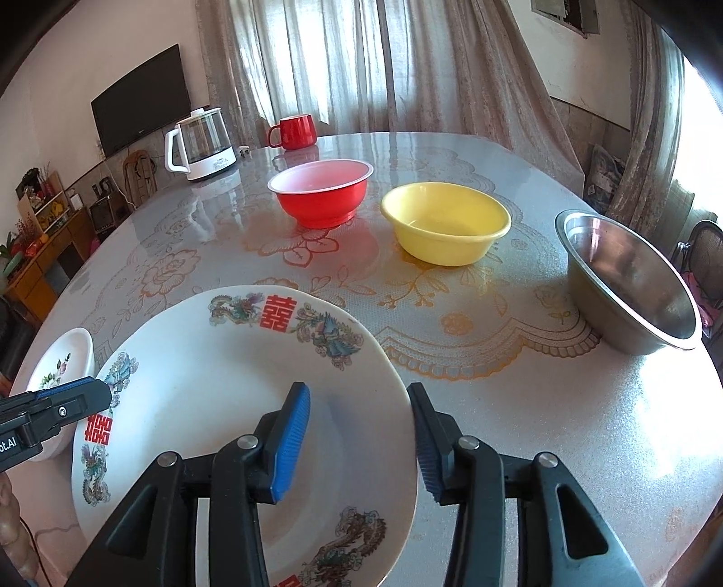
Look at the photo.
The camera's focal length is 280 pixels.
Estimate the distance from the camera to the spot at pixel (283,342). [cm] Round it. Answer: 15
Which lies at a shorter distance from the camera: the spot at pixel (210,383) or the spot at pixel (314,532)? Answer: spot at pixel (314,532)
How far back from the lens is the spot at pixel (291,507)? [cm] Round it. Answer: 11
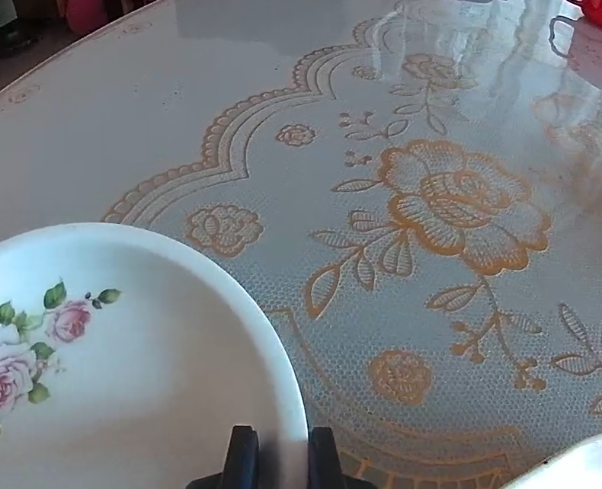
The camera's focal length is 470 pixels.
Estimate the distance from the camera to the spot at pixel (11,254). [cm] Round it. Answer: 15
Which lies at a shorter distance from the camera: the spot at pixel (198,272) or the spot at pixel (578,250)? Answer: spot at pixel (198,272)
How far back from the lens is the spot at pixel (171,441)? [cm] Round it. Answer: 13
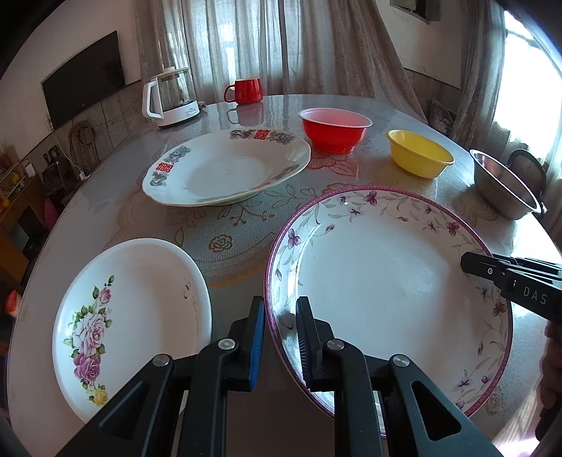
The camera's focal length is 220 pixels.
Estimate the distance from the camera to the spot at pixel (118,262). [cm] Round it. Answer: 15
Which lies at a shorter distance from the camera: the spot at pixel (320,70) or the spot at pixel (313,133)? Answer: spot at pixel (313,133)
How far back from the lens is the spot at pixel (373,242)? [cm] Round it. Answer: 17
